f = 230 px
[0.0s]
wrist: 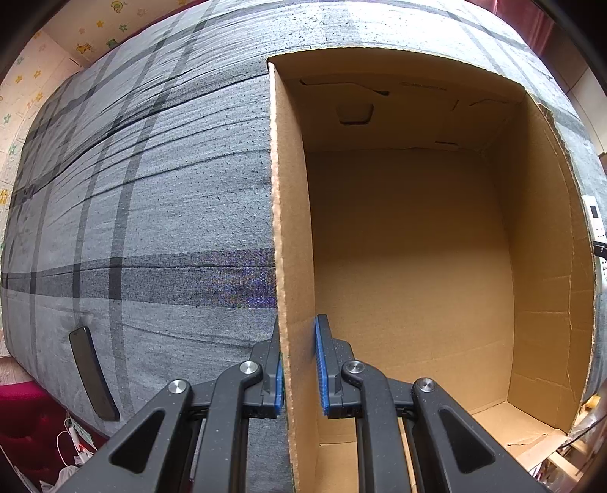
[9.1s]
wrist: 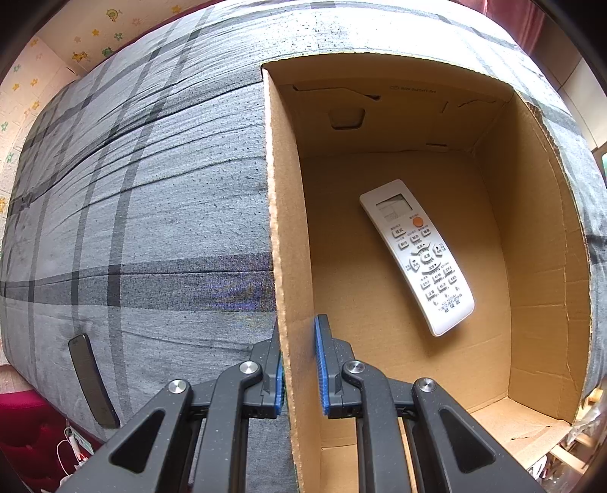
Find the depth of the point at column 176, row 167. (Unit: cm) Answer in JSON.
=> {"value_cm": 24.9}
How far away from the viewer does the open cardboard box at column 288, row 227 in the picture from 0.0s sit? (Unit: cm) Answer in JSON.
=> {"value_cm": 9.7}
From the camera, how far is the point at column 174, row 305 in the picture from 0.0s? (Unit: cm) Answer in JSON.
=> {"value_cm": 21.4}
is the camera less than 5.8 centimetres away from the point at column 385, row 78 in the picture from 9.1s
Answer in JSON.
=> {"value": false}
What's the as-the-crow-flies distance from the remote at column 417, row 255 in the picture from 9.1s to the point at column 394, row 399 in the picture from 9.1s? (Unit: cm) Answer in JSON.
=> {"value_cm": 13.1}
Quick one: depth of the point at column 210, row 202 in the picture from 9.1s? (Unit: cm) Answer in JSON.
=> {"value_cm": 23.1}
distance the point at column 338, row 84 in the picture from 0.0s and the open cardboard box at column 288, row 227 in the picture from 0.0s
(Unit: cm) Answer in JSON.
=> {"value_cm": 11.7}
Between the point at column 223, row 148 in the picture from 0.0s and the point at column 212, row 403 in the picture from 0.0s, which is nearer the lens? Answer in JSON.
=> {"value": "point at column 212, row 403 in the picture from 0.0s"}
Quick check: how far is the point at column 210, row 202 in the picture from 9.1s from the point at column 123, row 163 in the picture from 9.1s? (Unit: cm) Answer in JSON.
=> {"value_cm": 20.7}
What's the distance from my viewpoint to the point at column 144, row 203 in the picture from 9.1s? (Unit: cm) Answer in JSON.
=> {"value_cm": 24.6}
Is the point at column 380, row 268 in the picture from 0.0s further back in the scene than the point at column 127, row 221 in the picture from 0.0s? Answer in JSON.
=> {"value": false}
